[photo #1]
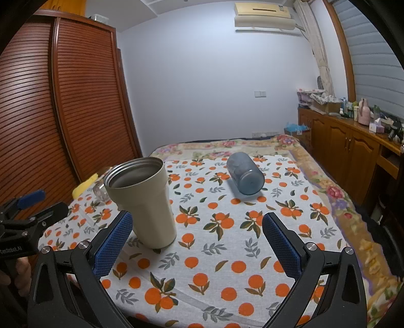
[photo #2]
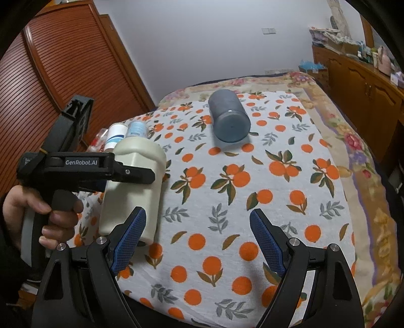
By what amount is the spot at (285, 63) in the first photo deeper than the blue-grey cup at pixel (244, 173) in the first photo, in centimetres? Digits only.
137
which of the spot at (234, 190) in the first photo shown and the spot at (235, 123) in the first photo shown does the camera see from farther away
spot at (235, 123) in the first photo shown
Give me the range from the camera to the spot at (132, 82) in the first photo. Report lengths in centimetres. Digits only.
207
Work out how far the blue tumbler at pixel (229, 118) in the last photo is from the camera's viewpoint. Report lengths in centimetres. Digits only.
23
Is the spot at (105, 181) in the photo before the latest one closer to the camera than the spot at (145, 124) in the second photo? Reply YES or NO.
YES
